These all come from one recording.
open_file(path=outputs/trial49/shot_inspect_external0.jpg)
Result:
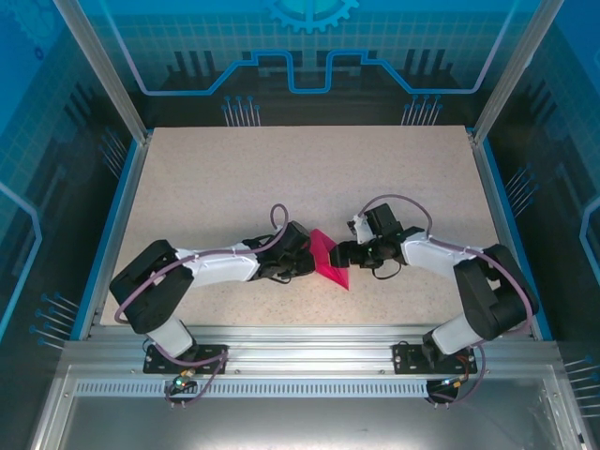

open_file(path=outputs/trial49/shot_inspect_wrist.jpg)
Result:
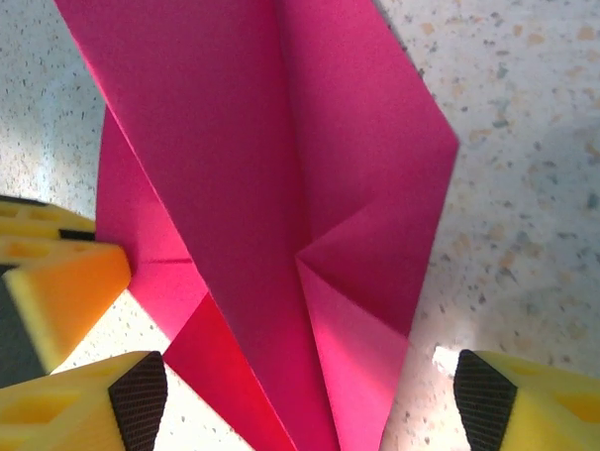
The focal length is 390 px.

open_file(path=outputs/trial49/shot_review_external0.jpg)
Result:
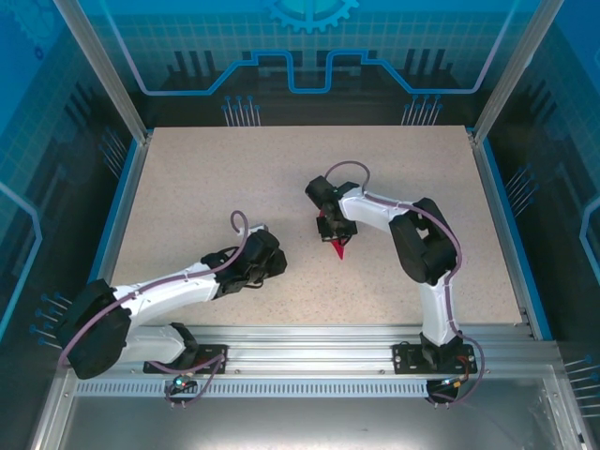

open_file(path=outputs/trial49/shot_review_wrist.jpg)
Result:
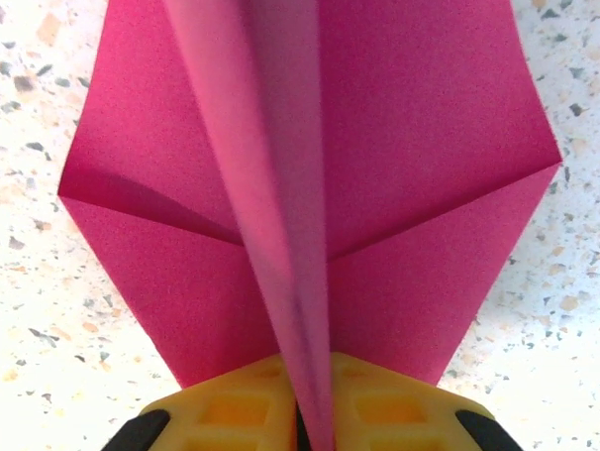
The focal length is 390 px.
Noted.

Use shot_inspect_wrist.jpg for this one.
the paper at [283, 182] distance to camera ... 11.2 cm
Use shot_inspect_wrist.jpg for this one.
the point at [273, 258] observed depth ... 10.9 cm
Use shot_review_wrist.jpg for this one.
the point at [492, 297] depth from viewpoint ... 9.1 cm
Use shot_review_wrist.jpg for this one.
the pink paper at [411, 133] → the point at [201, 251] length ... 5.0 cm
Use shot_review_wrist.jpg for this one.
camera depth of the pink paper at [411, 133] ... 7.8 cm
